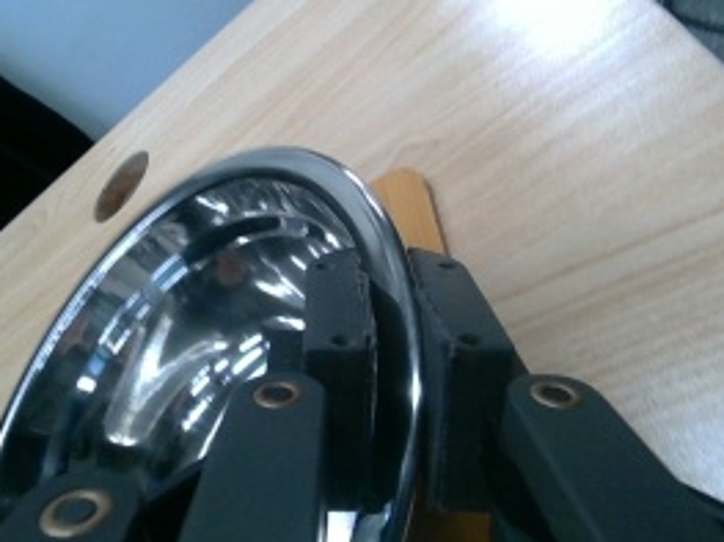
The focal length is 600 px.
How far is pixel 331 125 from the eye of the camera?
228 mm

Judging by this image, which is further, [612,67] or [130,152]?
[130,152]

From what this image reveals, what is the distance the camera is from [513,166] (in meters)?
0.163

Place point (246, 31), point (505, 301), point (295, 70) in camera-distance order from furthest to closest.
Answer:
point (246, 31), point (295, 70), point (505, 301)

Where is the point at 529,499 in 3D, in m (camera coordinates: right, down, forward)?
(0.019, 0.026, 0.070)

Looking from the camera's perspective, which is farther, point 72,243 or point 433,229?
point 72,243

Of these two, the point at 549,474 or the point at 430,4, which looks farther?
the point at 430,4

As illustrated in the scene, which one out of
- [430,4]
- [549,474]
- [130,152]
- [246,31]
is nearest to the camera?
[549,474]

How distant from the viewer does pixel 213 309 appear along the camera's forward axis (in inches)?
7.23

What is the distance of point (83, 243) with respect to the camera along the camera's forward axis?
13.03 inches

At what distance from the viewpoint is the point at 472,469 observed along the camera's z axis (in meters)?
0.081

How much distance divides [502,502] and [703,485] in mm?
50

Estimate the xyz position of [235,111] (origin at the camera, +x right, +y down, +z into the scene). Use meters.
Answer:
(-0.062, -0.078, 0.289)

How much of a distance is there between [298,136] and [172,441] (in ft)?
0.418

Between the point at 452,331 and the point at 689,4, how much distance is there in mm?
1241

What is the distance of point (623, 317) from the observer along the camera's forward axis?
0.411ft

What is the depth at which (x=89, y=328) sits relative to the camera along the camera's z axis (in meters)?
0.186

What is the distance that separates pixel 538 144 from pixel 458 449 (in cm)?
10.5

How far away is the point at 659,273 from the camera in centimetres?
12.5

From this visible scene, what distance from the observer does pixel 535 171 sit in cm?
15.7

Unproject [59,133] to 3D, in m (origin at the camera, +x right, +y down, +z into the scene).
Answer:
(-0.882, -0.401, 1.686)

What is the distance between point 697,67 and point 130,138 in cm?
32.0

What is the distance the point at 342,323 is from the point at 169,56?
193.5 centimetres
